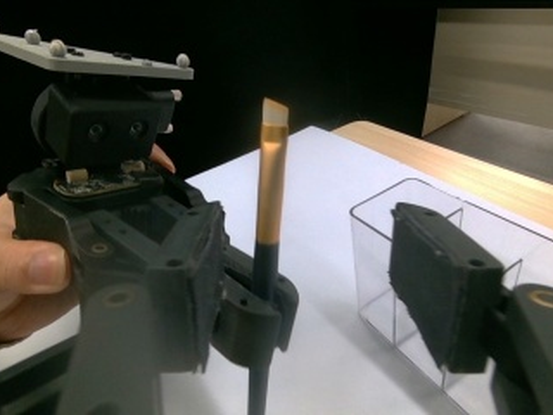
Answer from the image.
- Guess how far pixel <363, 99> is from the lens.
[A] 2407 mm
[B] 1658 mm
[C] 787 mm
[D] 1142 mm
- D
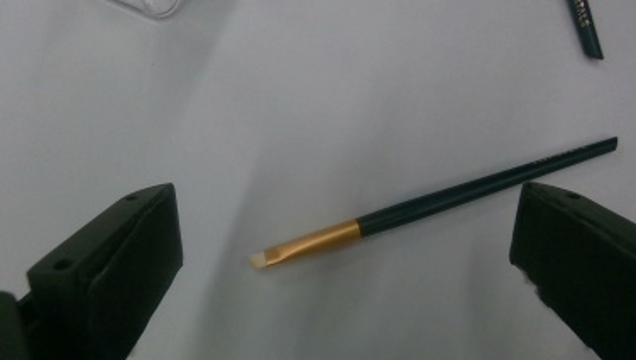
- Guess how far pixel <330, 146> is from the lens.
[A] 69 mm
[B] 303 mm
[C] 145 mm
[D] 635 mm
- C
